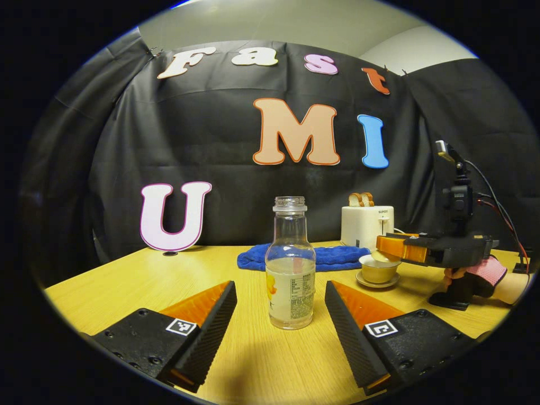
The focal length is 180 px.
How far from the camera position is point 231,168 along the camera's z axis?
64.6 centimetres

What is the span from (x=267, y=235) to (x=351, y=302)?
1.893ft

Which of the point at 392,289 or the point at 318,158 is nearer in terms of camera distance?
the point at 392,289

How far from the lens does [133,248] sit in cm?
59.8

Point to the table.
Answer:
(109, 292)

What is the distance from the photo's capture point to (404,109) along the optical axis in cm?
69.4

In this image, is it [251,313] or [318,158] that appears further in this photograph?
[318,158]

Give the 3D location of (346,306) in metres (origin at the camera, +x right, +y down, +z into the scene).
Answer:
(0.050, 0.079, 0.094)

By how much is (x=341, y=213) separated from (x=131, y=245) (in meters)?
0.920

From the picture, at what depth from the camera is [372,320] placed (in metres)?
0.071

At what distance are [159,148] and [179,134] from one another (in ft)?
0.343

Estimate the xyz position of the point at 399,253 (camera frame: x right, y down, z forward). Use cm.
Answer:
(19.7, 8.8, 21.3)

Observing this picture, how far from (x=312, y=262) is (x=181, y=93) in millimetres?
899

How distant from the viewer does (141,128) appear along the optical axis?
0.593m

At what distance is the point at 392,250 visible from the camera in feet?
0.756

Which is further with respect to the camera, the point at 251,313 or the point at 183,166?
the point at 183,166

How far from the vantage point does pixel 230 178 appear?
0.648m

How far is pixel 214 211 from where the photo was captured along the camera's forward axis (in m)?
0.651
